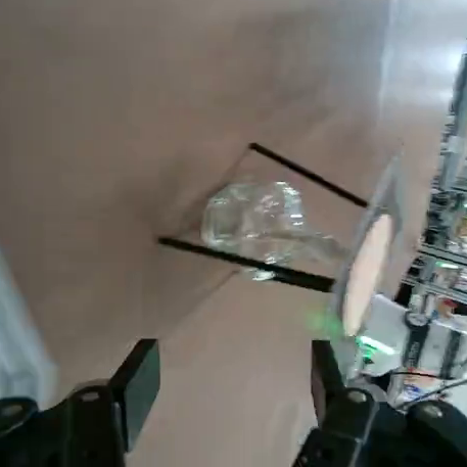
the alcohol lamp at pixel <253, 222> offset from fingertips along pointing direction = 14 centimetres
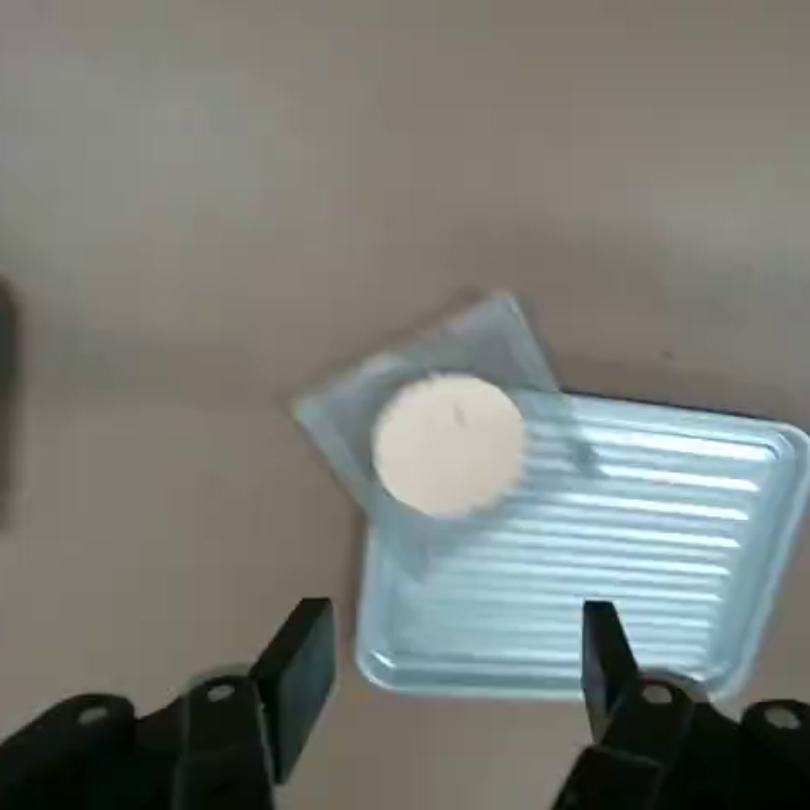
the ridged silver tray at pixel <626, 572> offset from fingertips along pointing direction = 25 centimetres
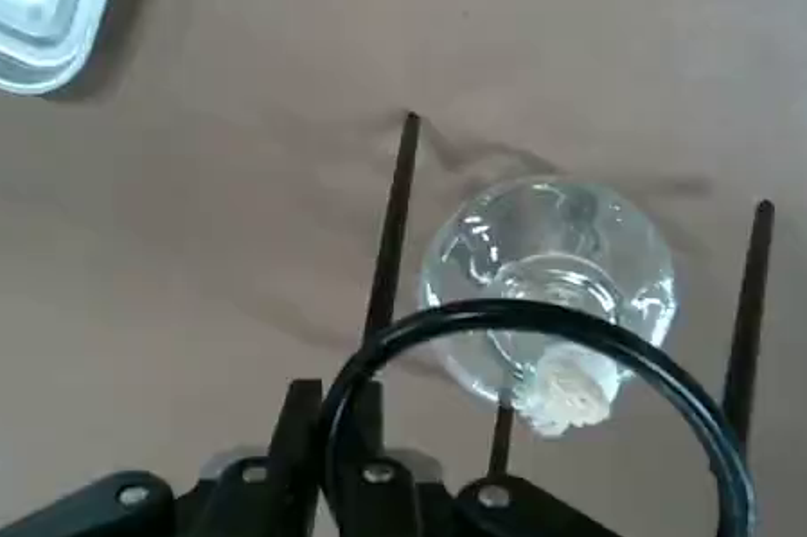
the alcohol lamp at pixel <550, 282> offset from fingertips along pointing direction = 6 centimetres
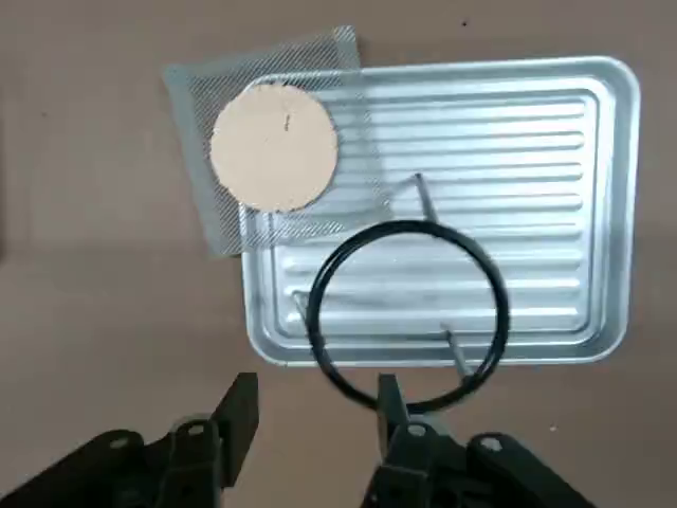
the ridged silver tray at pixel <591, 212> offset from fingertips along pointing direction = 13 centimetres
